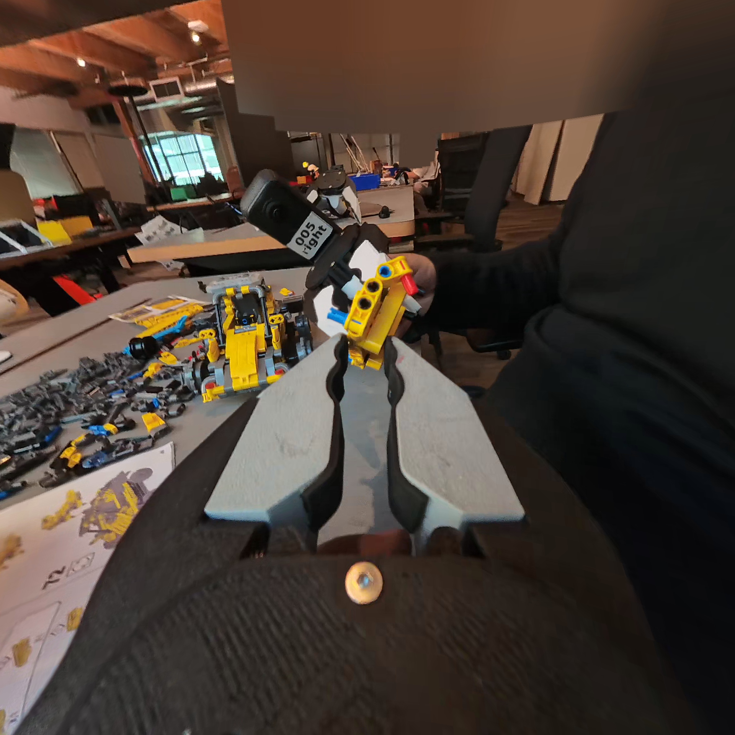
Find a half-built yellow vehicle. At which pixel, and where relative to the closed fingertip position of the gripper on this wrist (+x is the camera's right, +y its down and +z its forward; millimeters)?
(246, 342), offset (-122, -10, 159)

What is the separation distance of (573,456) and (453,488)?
0.15 m

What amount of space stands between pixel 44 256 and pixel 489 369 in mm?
2233

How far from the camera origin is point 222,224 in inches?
42.64

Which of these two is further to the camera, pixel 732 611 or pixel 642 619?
pixel 732 611

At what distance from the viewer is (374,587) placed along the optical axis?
51 mm

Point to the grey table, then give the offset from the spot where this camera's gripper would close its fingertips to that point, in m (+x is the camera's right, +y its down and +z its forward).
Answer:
[119,326], offset (-0.444, -0.059, 0.400)

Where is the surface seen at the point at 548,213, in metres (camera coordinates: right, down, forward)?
(2.727, -2.317, 4.649)

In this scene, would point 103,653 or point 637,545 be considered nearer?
point 103,653

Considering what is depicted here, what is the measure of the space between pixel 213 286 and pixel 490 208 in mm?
987

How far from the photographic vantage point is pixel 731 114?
0.14m

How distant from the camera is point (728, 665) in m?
0.12

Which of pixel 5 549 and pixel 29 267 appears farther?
pixel 29 267

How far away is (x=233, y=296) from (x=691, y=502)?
376mm

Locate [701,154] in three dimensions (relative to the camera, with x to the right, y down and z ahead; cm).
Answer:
(16.6, -10.6, 15.4)

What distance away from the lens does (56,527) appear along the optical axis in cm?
20.8

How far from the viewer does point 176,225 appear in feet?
10.01

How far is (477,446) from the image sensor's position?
79mm

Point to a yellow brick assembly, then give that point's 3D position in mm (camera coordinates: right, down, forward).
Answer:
(371, 318), at (2, -20, 126)

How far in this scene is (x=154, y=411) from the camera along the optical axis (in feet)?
1.03
